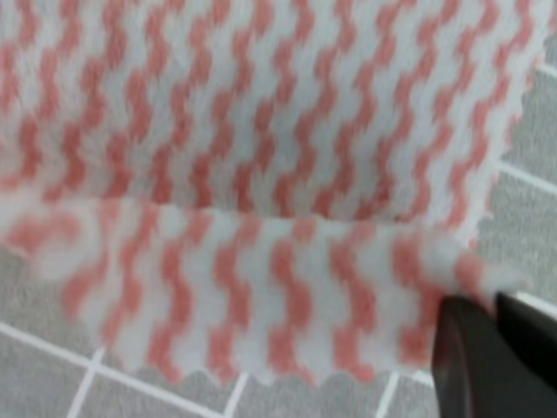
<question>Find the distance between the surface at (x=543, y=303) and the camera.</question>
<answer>18.9 cm</answer>
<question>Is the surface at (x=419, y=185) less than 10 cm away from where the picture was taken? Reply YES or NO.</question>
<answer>NO</answer>
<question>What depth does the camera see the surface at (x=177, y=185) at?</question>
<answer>17.7 cm</answer>
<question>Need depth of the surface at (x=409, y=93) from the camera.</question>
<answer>18.5 cm</answer>
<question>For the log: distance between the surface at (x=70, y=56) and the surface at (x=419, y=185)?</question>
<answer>12.5 cm</answer>
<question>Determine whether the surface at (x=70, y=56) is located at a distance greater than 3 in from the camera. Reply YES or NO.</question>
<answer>YES</answer>
